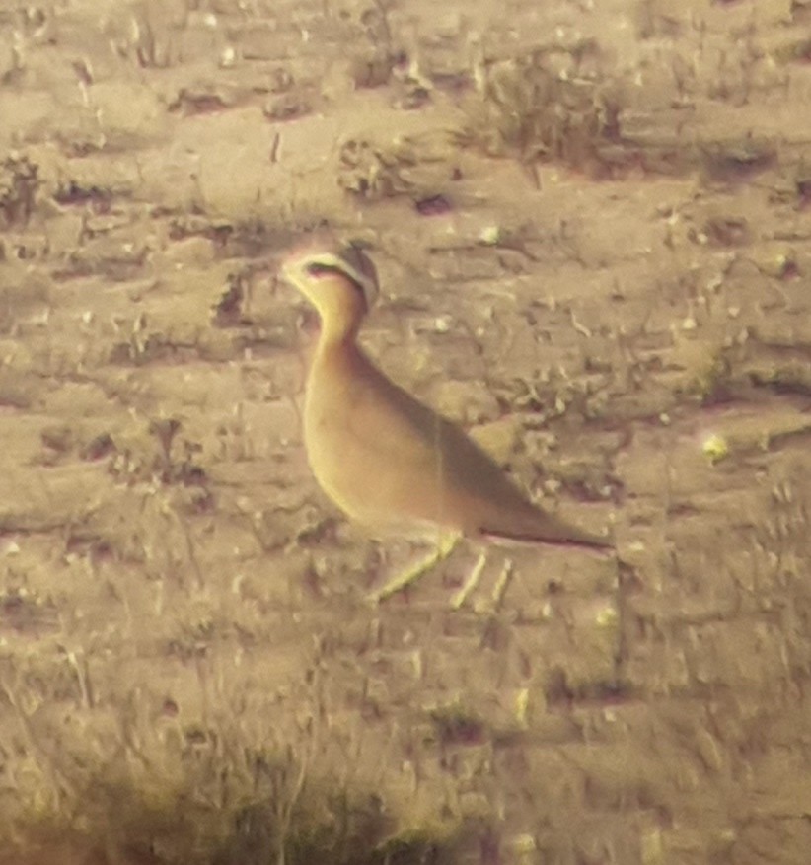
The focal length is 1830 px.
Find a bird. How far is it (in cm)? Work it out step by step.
Pixel: (399, 434)
Edges: (280, 271), (476, 538)
Apparent size = √((476 - 280)² + (538 - 271)²) = 331 px
Actual size ≈ 17.0 cm
Depth = focal length · actual size / apparent size = 1830 · 17.0 / 331 = 94.0 cm
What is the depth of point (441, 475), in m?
0.94
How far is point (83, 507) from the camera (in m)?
0.96
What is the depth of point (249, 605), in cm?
94.6
